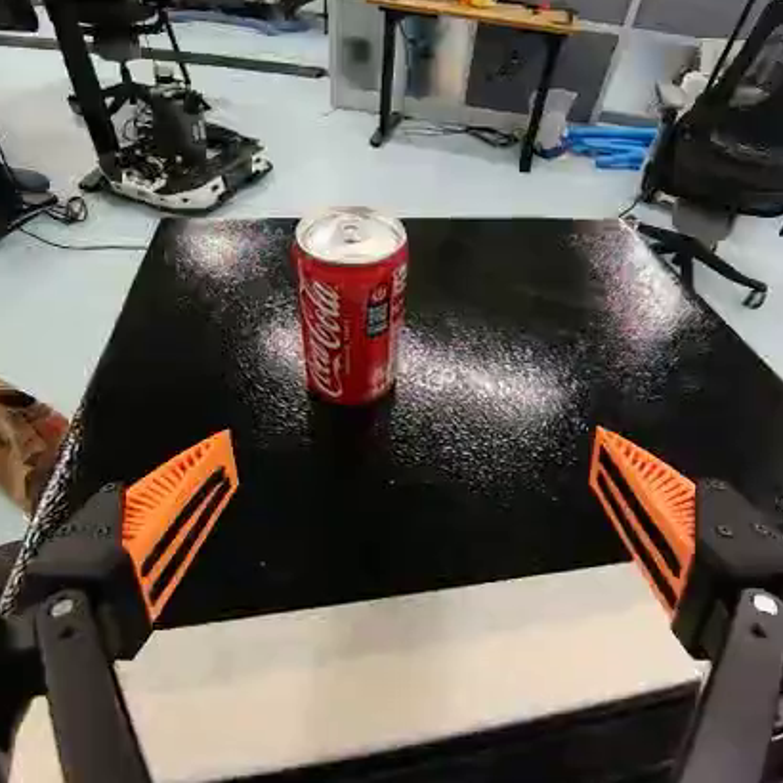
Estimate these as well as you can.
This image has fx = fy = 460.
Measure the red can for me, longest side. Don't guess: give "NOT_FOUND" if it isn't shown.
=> 11.4 centimetres
